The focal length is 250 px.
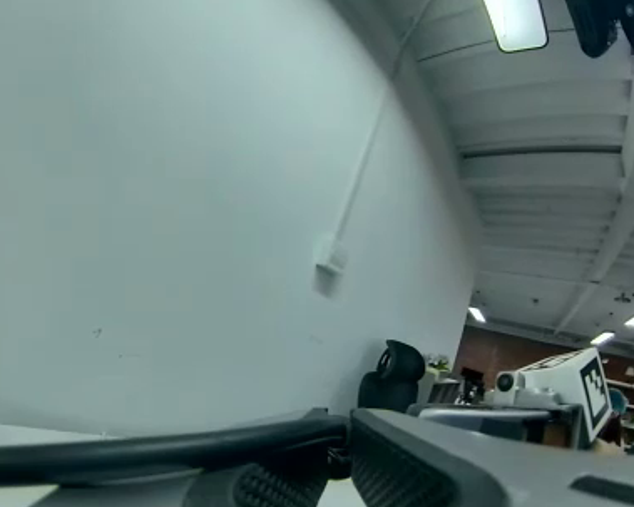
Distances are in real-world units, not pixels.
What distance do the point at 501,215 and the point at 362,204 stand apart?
2168 millimetres

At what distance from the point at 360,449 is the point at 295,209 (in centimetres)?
69.5

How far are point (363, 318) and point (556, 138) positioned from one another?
70.17 inches

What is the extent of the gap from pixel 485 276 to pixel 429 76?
130.56 inches

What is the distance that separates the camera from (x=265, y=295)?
0.682 m

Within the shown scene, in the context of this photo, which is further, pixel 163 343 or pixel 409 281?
pixel 409 281

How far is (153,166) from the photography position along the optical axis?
489 mm

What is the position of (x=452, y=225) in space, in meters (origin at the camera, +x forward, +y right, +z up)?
(1.681, 0.973, 0.224)

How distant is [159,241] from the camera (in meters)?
0.505

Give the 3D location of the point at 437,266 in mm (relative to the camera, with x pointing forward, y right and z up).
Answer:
(1515, 774, -76)

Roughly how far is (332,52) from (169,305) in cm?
96.7

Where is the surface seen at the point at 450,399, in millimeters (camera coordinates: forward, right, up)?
(1706, 1102, -1197)

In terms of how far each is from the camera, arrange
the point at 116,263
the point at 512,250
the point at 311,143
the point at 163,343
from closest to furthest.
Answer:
the point at 116,263 < the point at 163,343 < the point at 311,143 < the point at 512,250

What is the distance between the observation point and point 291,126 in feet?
2.367

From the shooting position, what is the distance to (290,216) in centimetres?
73.2

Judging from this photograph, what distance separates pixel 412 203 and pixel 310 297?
30.54 inches

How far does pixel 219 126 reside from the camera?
22.89 inches

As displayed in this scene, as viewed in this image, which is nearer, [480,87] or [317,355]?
[317,355]

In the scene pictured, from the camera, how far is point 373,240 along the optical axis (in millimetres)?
1014

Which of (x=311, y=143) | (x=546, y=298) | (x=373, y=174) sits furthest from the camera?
(x=546, y=298)

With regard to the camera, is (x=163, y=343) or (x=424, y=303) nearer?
(x=163, y=343)

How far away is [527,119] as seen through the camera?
1253 mm

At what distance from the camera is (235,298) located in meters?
0.623
